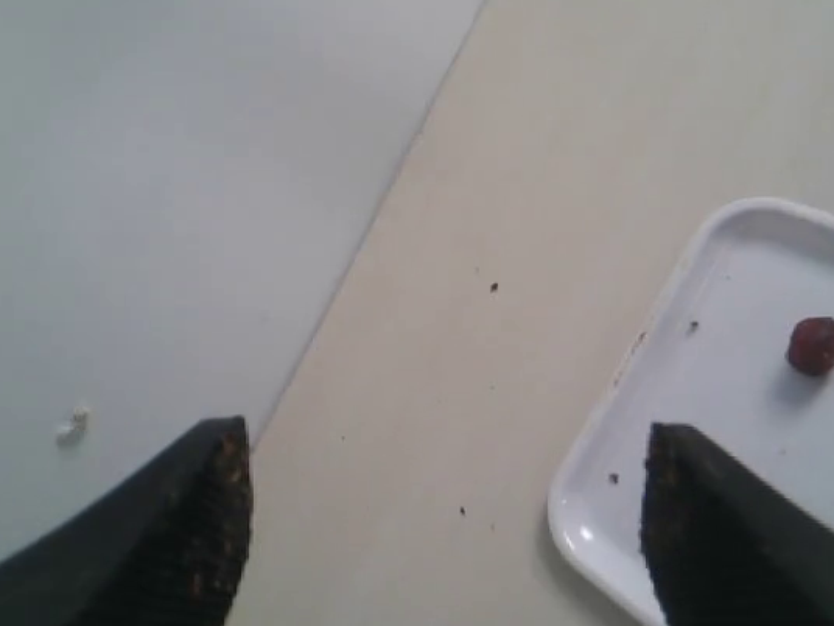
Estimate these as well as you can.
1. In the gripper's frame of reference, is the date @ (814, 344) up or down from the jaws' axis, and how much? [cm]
You'd move 6.6 centimetres down.
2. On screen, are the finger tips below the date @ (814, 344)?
Yes.
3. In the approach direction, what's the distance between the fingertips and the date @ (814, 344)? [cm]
The date @ (814, 344) is 18.3 centimetres ahead.
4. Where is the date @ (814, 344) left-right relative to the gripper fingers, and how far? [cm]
Something like 14.9 centimetres to the right.
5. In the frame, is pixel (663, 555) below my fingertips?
Yes.
